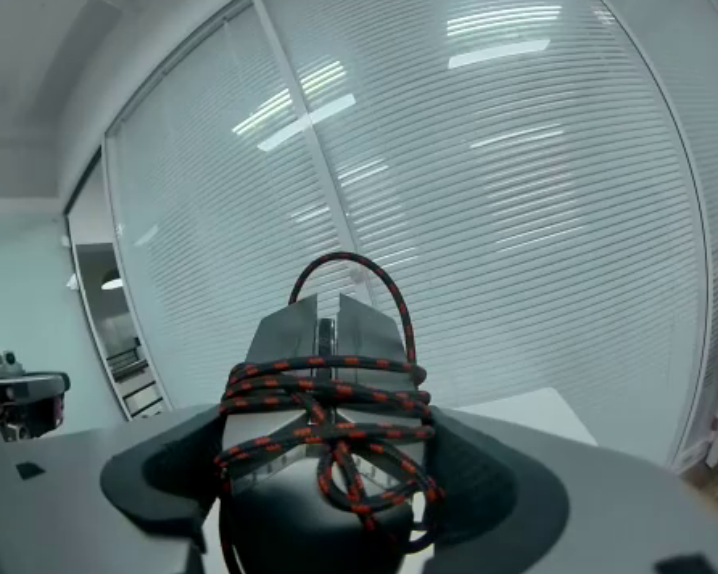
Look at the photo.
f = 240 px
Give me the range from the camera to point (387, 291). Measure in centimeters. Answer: Approx. 67.0 cm.
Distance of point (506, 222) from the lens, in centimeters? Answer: Approx. 59.6 cm.
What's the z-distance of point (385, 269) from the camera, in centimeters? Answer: Approx. 66.9 cm.
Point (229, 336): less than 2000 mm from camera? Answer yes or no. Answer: Yes.
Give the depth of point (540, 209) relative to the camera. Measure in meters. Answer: Approx. 0.574 m.
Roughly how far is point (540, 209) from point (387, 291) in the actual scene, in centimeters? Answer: Approx. 47.4 cm.
